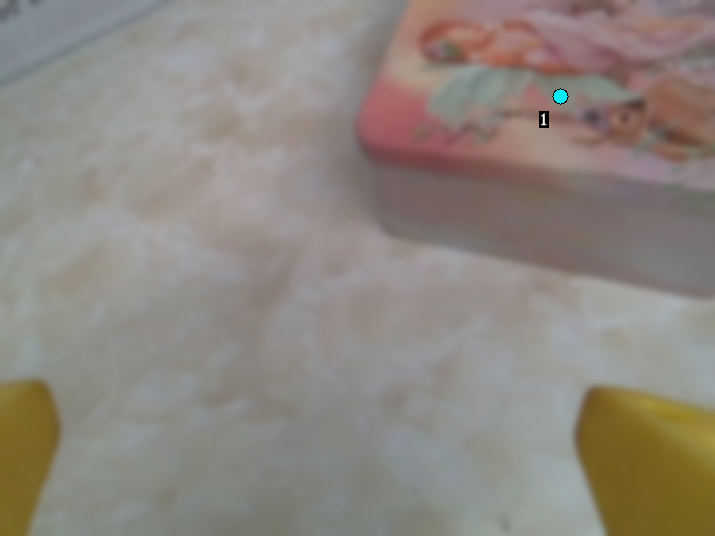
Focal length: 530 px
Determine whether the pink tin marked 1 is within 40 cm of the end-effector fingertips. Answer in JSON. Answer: {"answer": true}
